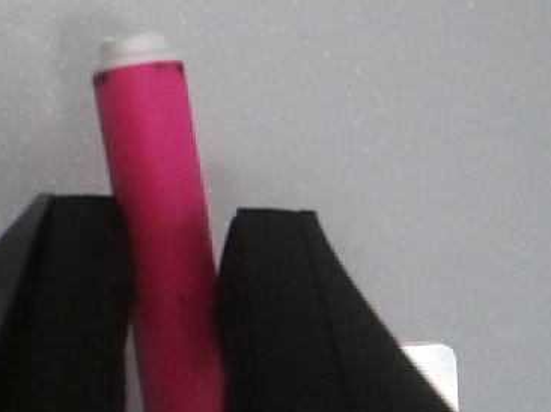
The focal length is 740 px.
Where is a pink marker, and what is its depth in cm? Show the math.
Position in the image: (140, 80)
Edges: (134, 270), (213, 258)
Size in pixels = sqrt((213 - 134)**2 + (270 - 258)**2) = 80 px
Physical size ~ 1.2 cm
Distance = focal length * physical size / size in pixels = 740 * 1.2 / 80 = 11.1 cm
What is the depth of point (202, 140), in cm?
13.0
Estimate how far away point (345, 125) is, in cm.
13.5
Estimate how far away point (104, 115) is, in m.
0.107
